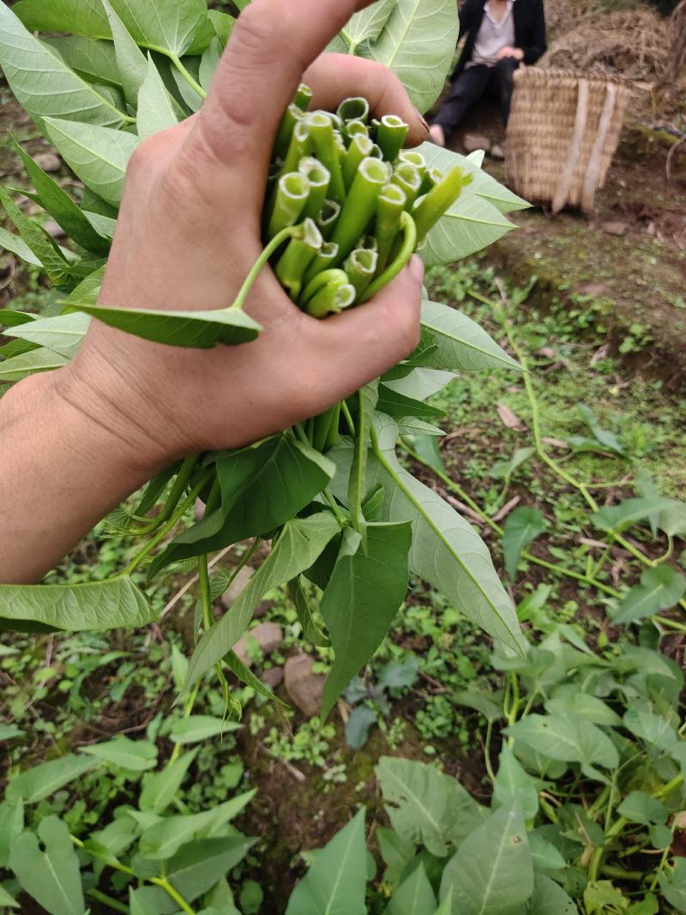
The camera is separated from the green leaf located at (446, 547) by 14.3 inches.
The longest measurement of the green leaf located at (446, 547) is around 5.0 inches.
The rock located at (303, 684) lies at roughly 24.3 inches from the camera.
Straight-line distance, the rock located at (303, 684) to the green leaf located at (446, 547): 11.9 inches.
